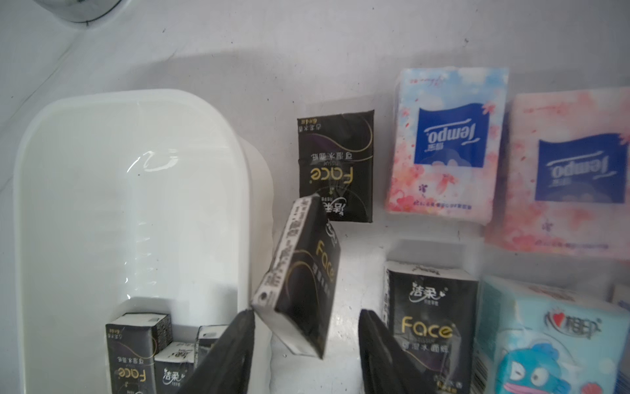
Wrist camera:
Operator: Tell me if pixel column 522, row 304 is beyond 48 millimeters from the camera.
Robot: Yes.
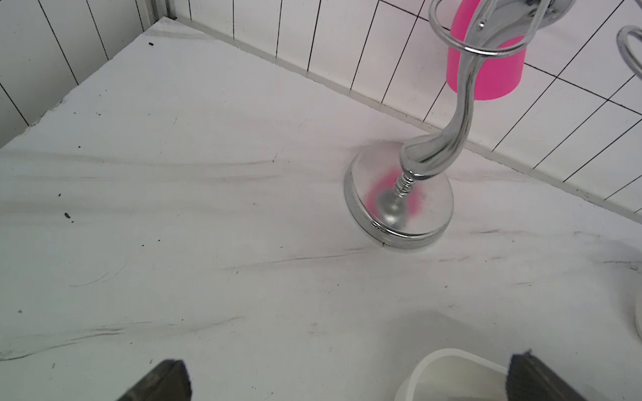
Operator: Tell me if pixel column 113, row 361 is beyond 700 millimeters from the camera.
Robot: No.
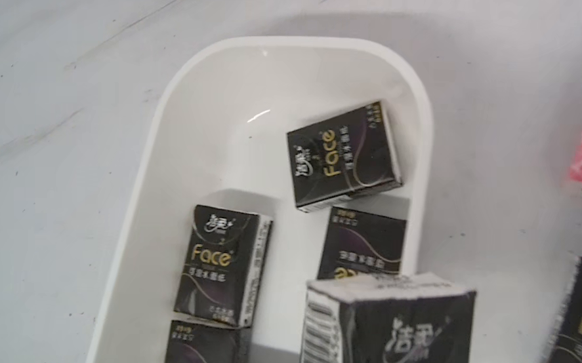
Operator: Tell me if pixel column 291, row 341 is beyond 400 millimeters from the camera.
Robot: No.
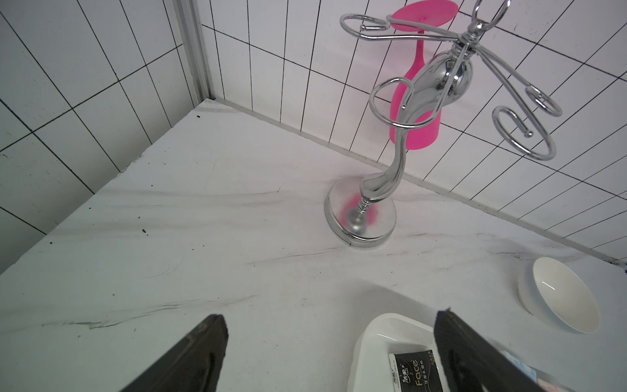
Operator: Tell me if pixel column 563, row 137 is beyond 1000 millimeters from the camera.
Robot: No.
